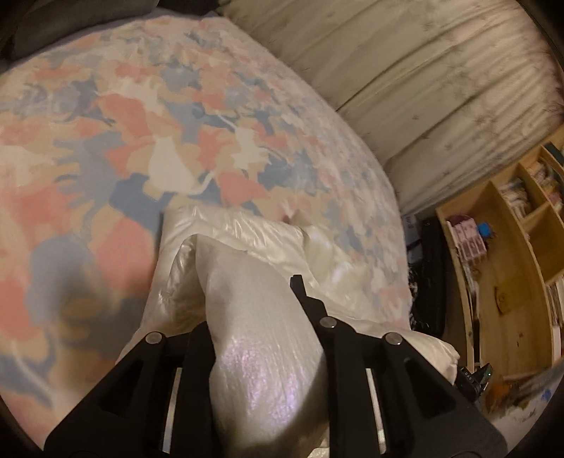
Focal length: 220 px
Q1. Measure the straight-line distance from point (420, 202) to the bedspread located at (141, 141).
A1. The distance is about 1793 mm.

Q2. I'd like the distance from the camera to the white puffer jacket located at (268, 352).
A2. Looks like 62 mm.

Q3. distance from point (438, 215) to point (297, 101)?
A3. Best guess: 1314 mm.

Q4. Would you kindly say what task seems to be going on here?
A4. The gripper seems to be handling a shiny white padded garment, perhaps to fold or arrange it.

Q5. Tell me the distance between the white puffer jacket located at (268, 352) and the bed located at (212, 116).
A5. It's about 527 mm.

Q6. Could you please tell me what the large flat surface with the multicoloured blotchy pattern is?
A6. It appears to be a bed covered with a patterned bedspread.

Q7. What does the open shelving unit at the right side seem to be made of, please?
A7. It seems to be made of light brown wood or a wood-like board.

